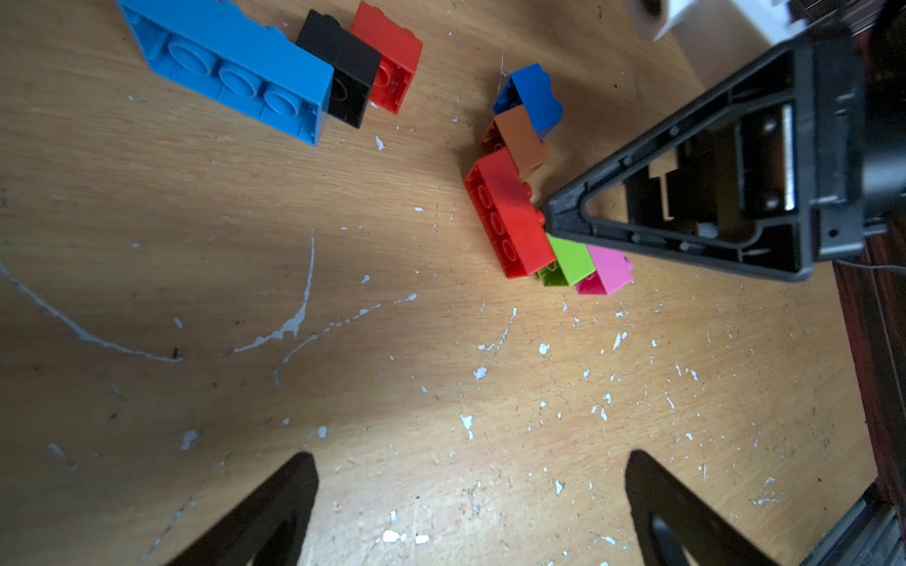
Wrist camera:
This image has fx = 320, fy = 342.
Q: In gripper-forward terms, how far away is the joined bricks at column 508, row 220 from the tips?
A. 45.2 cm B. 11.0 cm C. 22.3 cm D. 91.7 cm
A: B. 11.0 cm
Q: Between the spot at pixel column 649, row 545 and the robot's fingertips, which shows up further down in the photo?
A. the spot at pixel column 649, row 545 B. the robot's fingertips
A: A. the spot at pixel column 649, row 545
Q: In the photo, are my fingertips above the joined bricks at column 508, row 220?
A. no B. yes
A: A. no
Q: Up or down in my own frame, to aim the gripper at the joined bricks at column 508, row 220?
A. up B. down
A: A. up
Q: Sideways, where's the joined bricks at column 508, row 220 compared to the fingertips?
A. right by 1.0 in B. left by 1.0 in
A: A. right by 1.0 in
